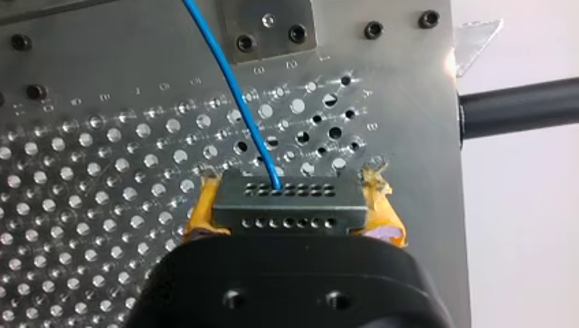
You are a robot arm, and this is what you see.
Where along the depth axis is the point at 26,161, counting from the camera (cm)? about 30.0 cm
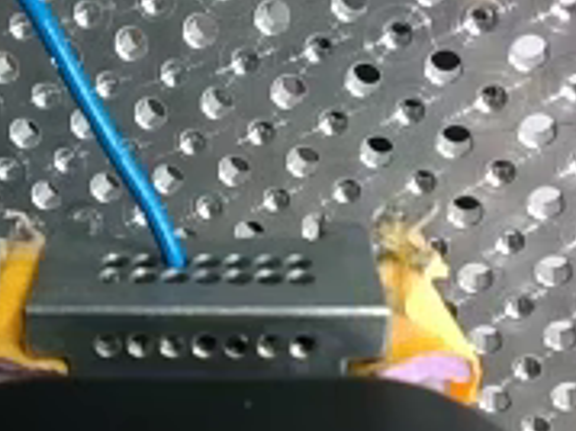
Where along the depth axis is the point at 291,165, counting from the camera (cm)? about 29.5 cm
